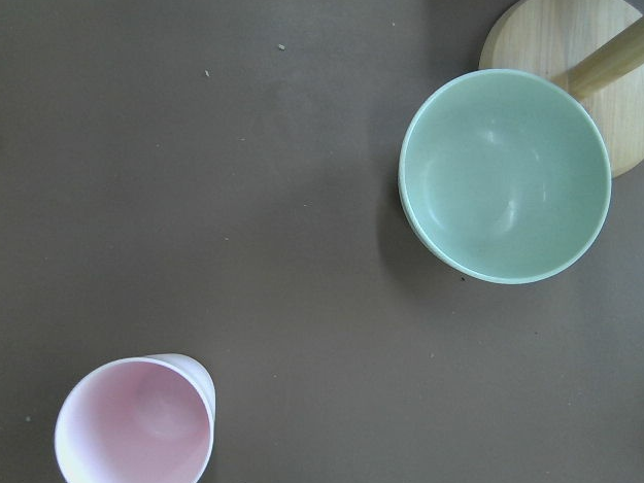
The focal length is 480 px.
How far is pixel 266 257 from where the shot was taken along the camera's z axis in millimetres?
331

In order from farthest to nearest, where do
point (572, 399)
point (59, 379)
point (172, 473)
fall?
point (572, 399) > point (59, 379) > point (172, 473)

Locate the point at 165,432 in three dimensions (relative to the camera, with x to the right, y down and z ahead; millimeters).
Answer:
(-102, 125, 312)

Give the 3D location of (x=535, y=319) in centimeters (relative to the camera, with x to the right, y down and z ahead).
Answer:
(15.4, 5.6, 34.4)

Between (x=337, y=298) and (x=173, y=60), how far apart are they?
0.204m

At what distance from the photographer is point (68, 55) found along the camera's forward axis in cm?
33.1

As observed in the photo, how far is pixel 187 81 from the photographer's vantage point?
33.6cm

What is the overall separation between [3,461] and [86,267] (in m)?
0.134

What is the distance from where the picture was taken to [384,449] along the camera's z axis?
327 mm

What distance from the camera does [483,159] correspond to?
34.1cm

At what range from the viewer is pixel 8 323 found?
31.3 centimetres

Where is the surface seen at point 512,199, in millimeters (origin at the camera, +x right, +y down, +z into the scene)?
(136, -30, 339)

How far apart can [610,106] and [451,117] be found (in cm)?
13.0

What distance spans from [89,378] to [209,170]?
0.514 ft

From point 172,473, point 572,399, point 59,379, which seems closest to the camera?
point 172,473

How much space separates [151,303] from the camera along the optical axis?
32.2 cm

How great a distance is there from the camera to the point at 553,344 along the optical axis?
34.3 cm

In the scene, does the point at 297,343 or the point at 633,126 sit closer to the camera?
the point at 297,343

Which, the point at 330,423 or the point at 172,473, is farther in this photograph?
the point at 330,423

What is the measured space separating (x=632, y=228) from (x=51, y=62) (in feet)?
1.433

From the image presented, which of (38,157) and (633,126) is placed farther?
(633,126)

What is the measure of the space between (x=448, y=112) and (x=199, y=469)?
25.8 cm

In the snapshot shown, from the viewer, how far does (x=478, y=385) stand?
1.102 feet
